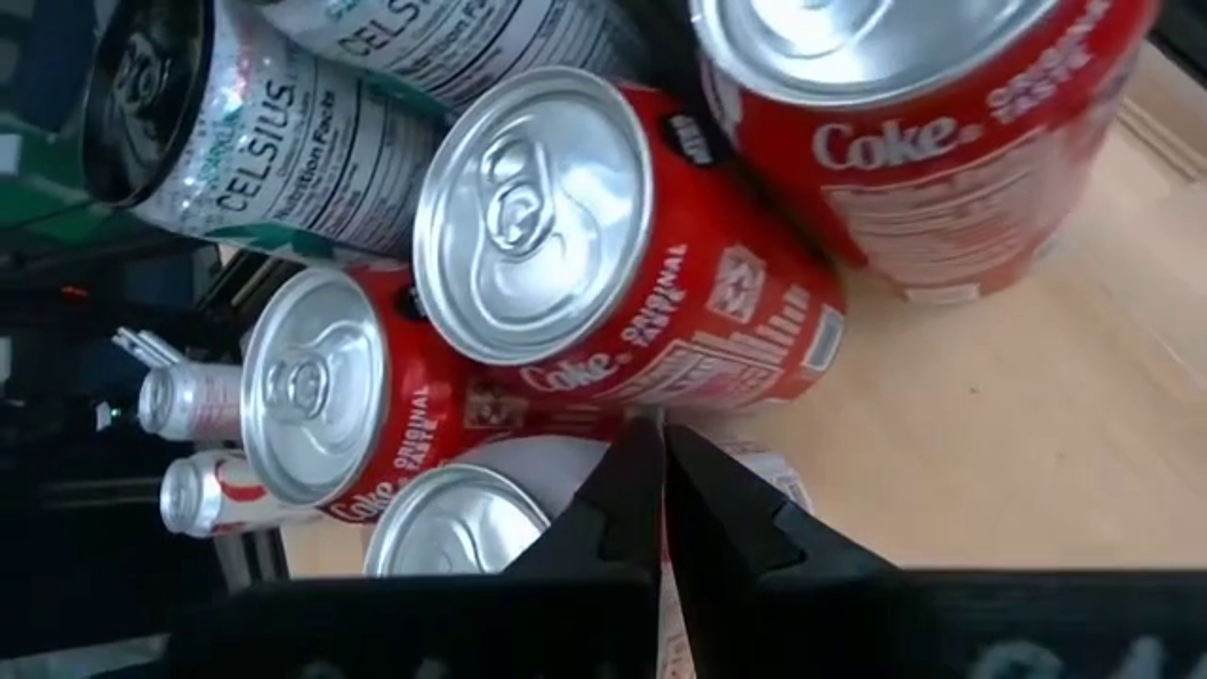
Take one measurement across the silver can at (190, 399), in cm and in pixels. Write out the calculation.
Actual size ≈ 6.3 cm
Edges: (190, 363), (190, 440)
Apparent size = 440 − 363 = 77 px
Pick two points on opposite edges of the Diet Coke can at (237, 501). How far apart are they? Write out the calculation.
Actual size ≈ 6.1 cm
Edges: (231, 452), (242, 530)
Apparent size = √((242 − 231)² + (530 − 452)²) = 79 px
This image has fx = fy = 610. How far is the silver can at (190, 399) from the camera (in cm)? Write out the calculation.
Depth = focal length × actual size ÷ apparent size = 610 × 6.3 ÷ 77 = 49.9 cm
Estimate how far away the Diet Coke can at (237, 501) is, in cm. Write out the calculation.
Depth = focal length × actual size ÷ apparent size = 610 × 6.1 ÷ 79 = 47.1 cm
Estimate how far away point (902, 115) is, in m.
0.078
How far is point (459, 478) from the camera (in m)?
0.118
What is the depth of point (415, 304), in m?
0.131
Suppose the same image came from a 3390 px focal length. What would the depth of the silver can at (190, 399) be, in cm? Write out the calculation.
Depth = focal length × actual size ÷ apparent size = 3390 × 6.3 ÷ 77 = 277.4 cm
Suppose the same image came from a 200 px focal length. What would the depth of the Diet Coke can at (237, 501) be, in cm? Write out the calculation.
Depth = focal length × actual size ÷ apparent size = 200 × 6.1 ÷ 79 = 15.4 cm
